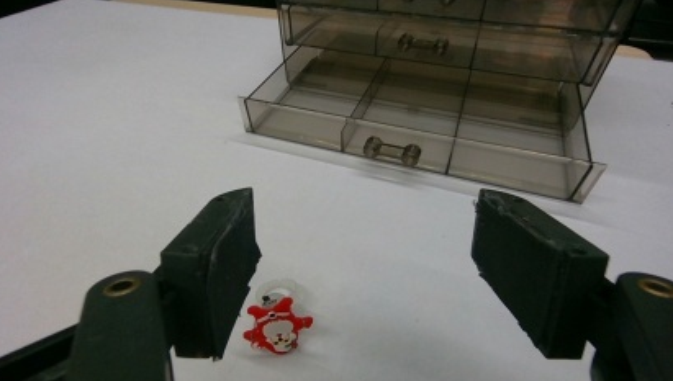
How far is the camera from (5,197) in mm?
223

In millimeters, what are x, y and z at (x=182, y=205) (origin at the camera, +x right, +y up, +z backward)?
(-93, -9, -215)

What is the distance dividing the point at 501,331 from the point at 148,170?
22.9cm

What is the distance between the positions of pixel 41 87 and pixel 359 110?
306mm

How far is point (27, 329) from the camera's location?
0.522 ft

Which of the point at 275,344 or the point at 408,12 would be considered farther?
the point at 408,12

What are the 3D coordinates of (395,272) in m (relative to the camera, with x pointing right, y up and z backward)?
(0.029, -0.041, -0.178)

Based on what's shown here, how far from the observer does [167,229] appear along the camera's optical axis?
20.1 centimetres

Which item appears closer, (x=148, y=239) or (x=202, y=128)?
(x=148, y=239)

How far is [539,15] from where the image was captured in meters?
0.22

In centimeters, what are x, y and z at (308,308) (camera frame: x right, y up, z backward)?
(-1.3, -5.4, -16.4)

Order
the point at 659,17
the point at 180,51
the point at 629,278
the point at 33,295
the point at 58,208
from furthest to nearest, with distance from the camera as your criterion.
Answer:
the point at 659,17
the point at 180,51
the point at 58,208
the point at 33,295
the point at 629,278

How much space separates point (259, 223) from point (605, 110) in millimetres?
282

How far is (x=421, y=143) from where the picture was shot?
0.22 meters

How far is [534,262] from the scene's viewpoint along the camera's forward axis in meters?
0.07

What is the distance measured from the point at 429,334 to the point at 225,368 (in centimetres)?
8.7

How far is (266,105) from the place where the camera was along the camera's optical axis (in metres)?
0.24

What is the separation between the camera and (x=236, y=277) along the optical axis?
0.08 meters

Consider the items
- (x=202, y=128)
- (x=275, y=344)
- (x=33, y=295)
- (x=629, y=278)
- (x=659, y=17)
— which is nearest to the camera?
(x=629, y=278)

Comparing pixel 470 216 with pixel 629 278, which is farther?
pixel 470 216

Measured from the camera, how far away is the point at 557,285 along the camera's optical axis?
0.07m

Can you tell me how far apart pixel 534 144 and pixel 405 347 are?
17.7cm

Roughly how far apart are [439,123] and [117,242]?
0.23 meters
